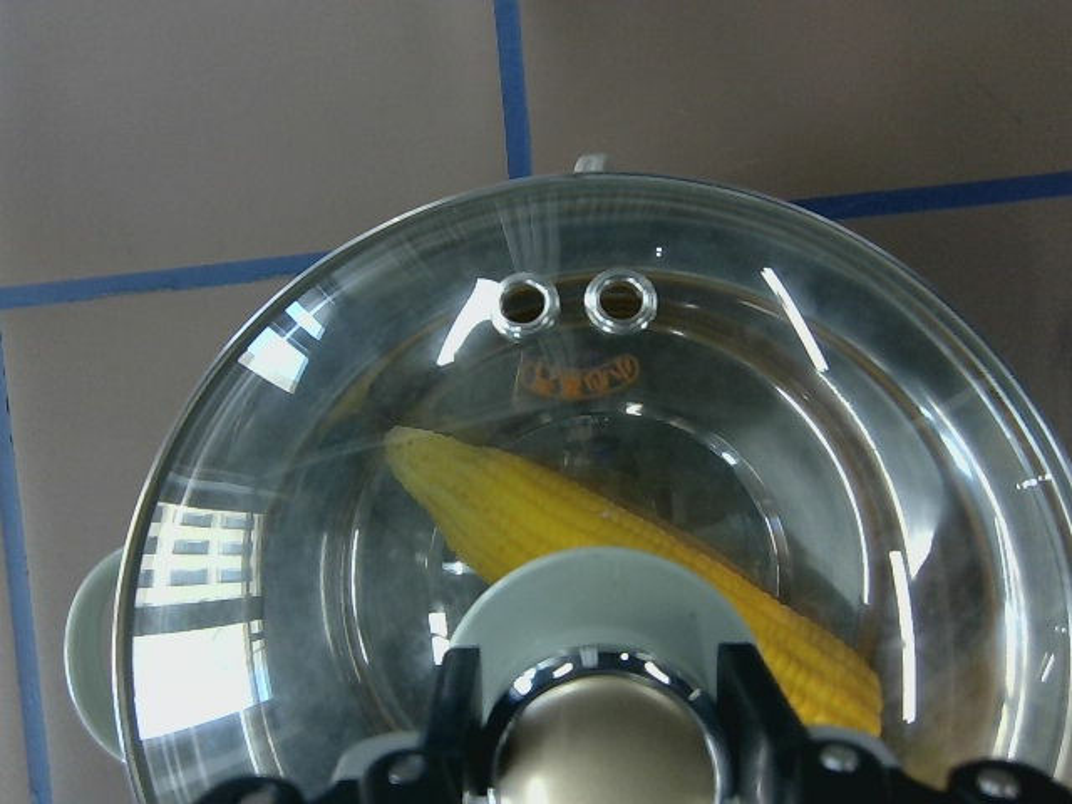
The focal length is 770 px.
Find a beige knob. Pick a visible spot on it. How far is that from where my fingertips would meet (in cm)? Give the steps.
Where the fingertips would meet: at (598, 687), depth ≈ 16.0 cm
Beige knob: at (603, 756), depth ≈ 13.0 cm
Ahead = object depth - fingertip depth = 13.0 - 16.0 = -3.0 cm
Right of the fingertips ≈ -0.1 cm
Down from the fingertips ≈ 0.0 cm
Straight-line distance = sqrt(ahead^2 + right^2 + down^2) = sqrt((-3.0)^2 + (-0.1)^2 + 0.0^2) = 3.0 cm
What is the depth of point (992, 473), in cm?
19.8
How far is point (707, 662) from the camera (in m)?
0.147
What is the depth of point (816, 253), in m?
0.199
